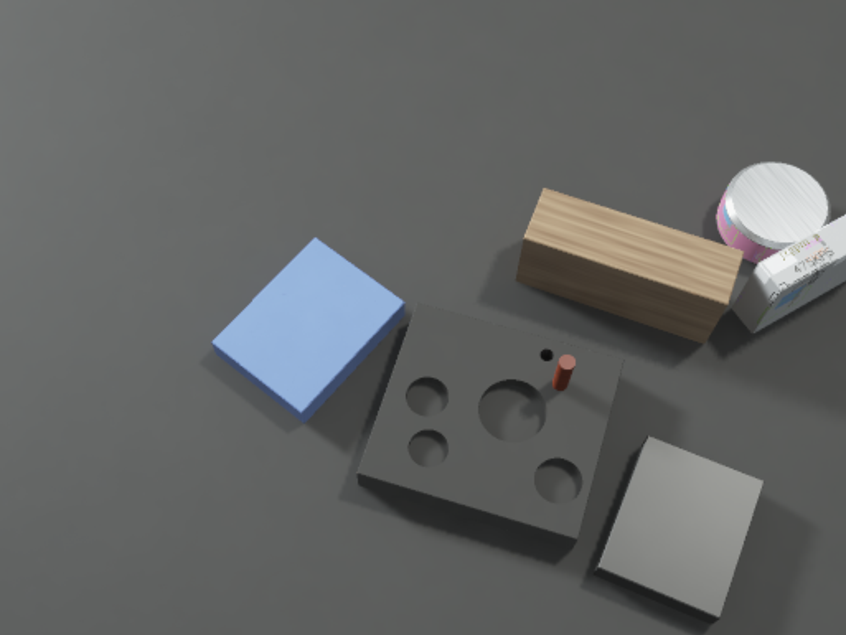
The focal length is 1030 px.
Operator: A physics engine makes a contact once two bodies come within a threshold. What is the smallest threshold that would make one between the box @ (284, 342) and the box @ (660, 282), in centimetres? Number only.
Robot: 10
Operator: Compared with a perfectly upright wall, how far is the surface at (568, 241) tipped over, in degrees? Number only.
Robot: 89
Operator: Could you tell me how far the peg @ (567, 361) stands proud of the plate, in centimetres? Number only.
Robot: 4
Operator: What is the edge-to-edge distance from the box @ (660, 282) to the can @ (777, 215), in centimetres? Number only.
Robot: 4
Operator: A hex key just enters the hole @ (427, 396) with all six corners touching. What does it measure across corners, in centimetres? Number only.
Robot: 3
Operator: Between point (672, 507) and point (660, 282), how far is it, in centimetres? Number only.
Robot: 17
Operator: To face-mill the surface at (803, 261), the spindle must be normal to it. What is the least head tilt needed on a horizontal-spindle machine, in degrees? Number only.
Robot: 90
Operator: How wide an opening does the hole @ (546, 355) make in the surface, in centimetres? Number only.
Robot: 1
